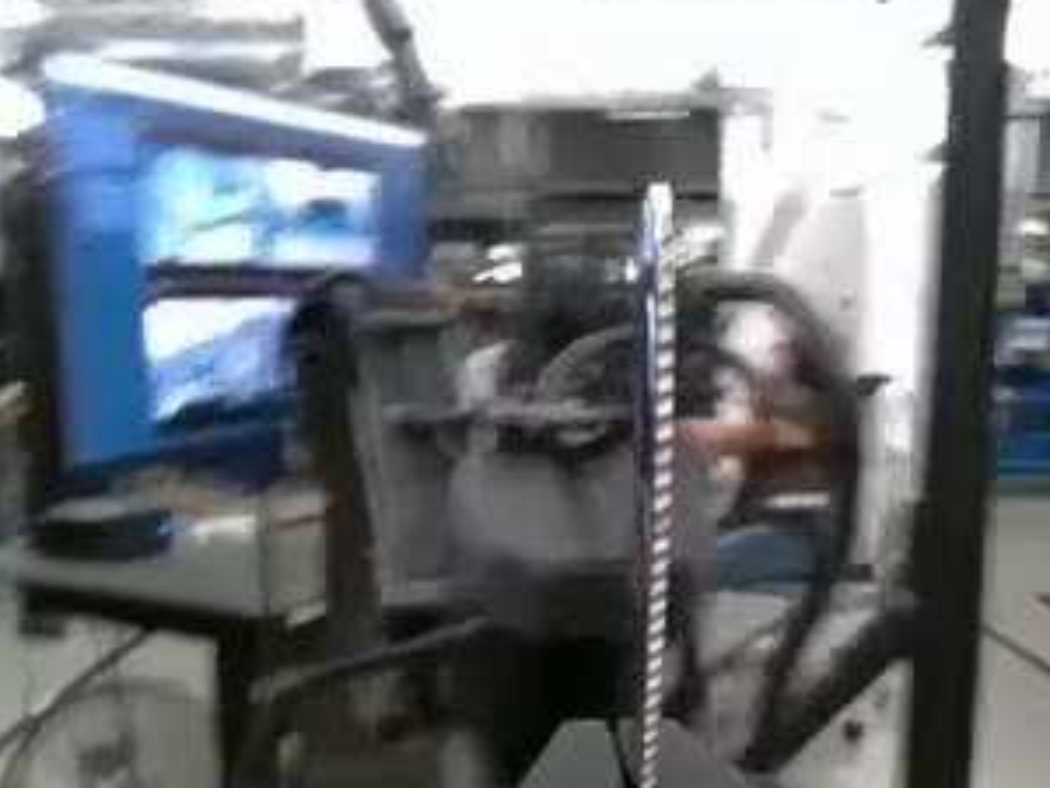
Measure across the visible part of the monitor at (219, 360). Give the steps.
Real span ≈ 12.4 cm
Endpoints: (217, 301), (221, 409)
Apparent span = √((221 - 217)² + (409 - 301)²) = 108 px
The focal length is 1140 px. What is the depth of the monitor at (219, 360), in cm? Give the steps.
Depth = focal length × real span / apparent span = 1140 × 12.4 / 108 = 130.9 cm
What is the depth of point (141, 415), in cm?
121.3
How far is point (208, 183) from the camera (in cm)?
126.5
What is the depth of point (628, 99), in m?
4.551
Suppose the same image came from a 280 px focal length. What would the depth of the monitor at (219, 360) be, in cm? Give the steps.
Depth = focal length × real span / apparent span = 280 × 12.4 / 108 = 32.1 cm
